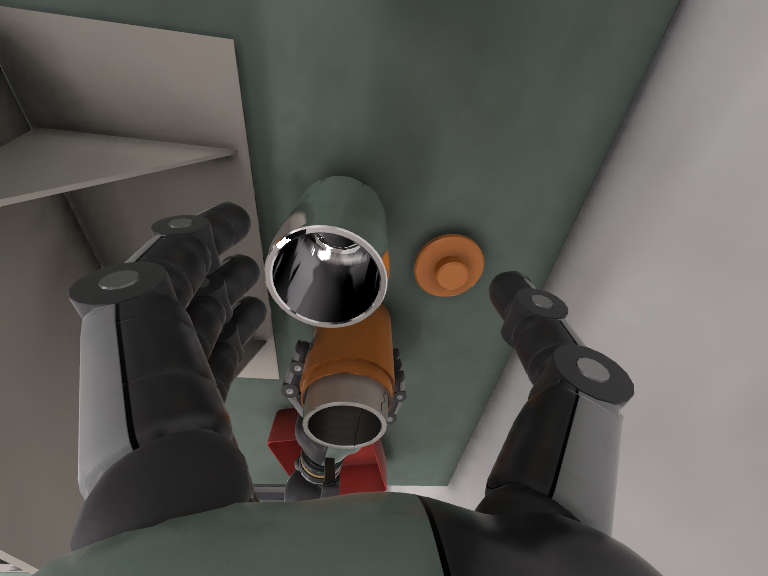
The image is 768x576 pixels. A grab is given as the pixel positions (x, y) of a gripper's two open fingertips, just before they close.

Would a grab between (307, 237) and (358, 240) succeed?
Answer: No

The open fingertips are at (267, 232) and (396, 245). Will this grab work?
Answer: Yes

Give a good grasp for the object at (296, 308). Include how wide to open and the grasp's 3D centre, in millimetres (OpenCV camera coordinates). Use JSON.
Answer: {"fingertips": [[269, 242], [390, 272]], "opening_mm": 90, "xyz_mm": [-38, -22, 216]}

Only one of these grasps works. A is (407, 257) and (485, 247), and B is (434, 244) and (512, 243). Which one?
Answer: A

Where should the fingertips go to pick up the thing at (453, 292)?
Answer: [[411, 276], [484, 246]]

